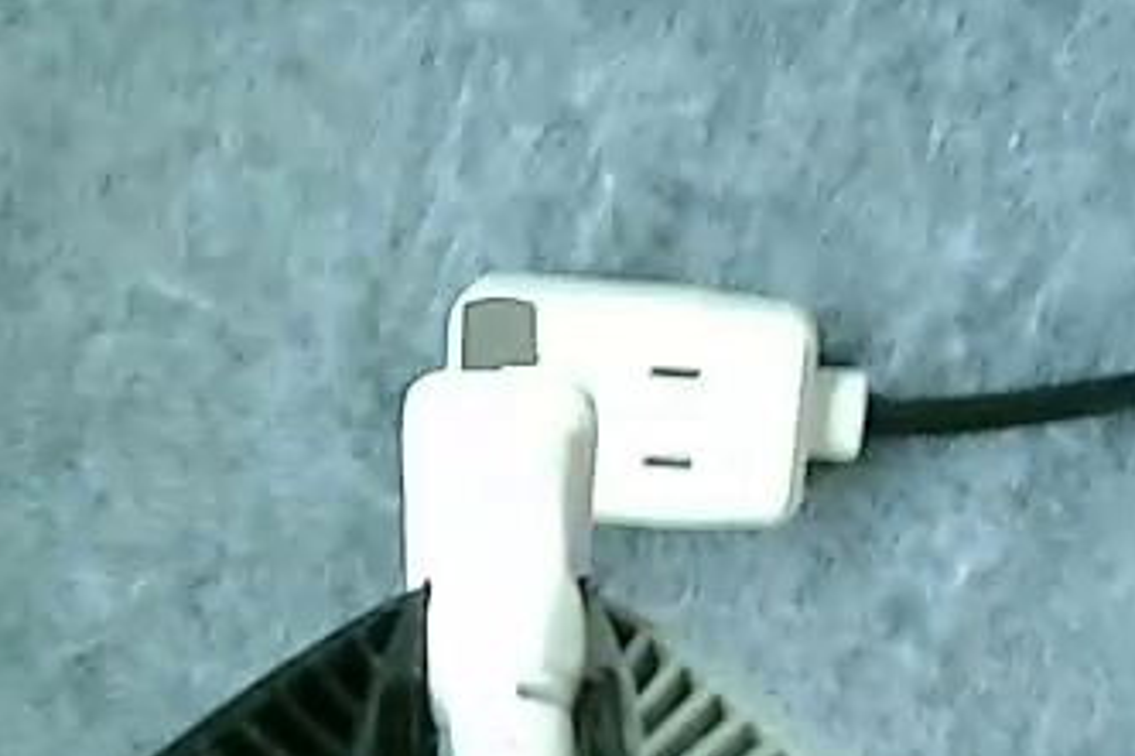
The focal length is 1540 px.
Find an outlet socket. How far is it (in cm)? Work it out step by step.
Position in the image: (682, 408)
Edges: (644, 524), (664, 285)
Size in pixels = √((664 − 644)² + (524 − 285)²) = 240 px
True size ≈ 3.2 cm
Depth = focal length × true size ÷ size in pixels = 1540 × 3.2 ÷ 240 = 20.5 cm
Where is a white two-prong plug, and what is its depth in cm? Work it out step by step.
Position in the image: (493, 542)
Edges: (429, 653), (579, 653)
Size in pixels = 579 − 429 = 150 px
True size ≈ 1.2 cm
Depth = focal length × true size ÷ size in pixels = 1540 × 1.2 ÷ 150 = 12.3 cm
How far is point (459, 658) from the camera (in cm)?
12.3
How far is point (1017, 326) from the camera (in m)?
0.21
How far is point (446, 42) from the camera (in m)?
0.22
